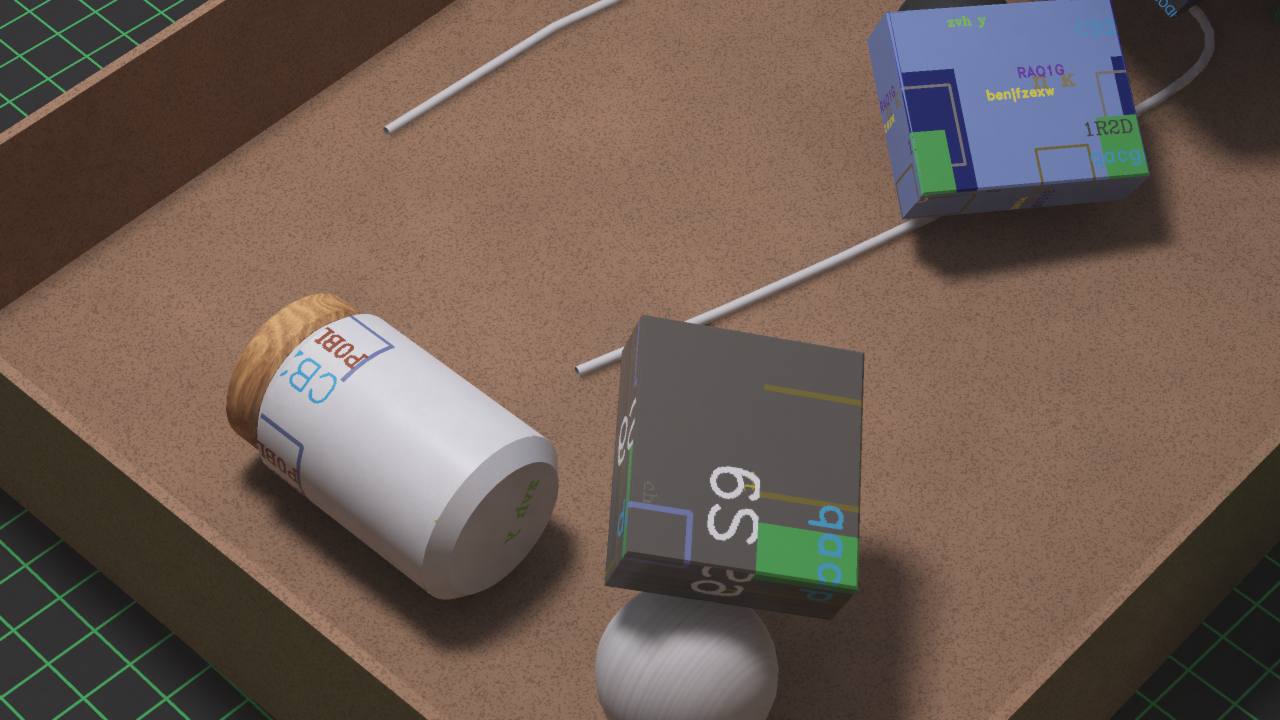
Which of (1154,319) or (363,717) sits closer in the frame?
(363,717)

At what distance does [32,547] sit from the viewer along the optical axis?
0.894 metres

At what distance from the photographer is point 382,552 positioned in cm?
85.9

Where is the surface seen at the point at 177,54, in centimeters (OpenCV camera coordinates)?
(-16.6, -11.0, 96.0)

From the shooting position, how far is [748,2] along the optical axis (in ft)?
3.532

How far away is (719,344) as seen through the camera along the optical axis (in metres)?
0.820

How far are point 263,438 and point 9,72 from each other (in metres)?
0.255

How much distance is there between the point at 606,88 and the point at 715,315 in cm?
12.9

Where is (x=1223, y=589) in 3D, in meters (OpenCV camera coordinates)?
(0.192, 0.076, 0.879)

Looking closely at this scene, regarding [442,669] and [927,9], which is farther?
[927,9]

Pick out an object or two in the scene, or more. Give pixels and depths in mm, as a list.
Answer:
- jar (393, 445): 846 mm
- ball (685, 661): 799 mm

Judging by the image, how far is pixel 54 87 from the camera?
1.042 metres

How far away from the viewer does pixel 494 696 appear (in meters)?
0.853

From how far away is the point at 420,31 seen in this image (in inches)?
41.83

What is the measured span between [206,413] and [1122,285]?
1.096ft

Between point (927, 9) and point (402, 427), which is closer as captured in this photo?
point (402, 427)

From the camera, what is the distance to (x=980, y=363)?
950 mm

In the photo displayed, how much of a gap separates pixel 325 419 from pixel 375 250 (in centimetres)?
13.9
